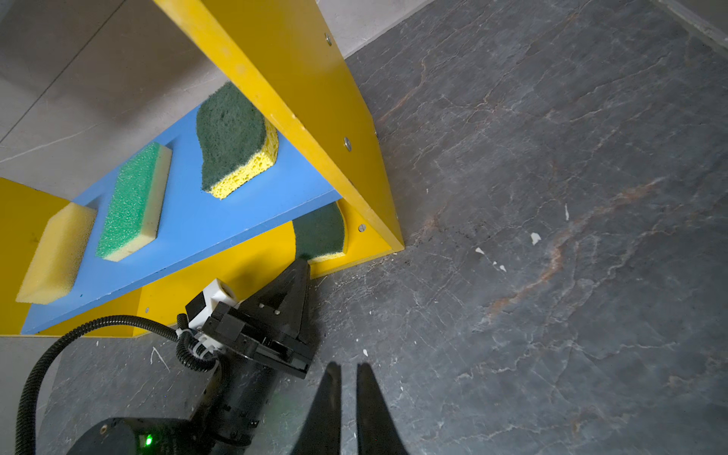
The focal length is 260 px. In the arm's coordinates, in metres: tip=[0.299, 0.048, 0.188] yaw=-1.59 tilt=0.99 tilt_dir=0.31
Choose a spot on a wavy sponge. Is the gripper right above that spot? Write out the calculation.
Wavy sponge: pixel (236, 135)
Spot straight below the gripper: (430, 361)
Gap right in the picture ≈ -0.104 m
Gap up in the picture ≈ 0.161 m
Picture right, in the arm's axes = (cos(yaw), sin(yaw)) = (cos(-1.59), sin(-1.59)) = (-0.019, -1.000)
Picture up, in the arm's axes = (-sin(yaw), cos(yaw)) = (1.000, -0.019)
Move = gap right × picture right + gap up × picture up = -0.104 × (-0.019, -1.000) + 0.161 × (1.000, -0.019) = (0.163, 0.101) m
Goal = tip + move = (0.299, 0.048) + (0.163, 0.101) = (0.462, 0.149) m
Distance to move = √(0.163² + 0.101²) = 0.192 m
Lined up (within 0.02 m)? 0.192 ≥ 0.02, so no
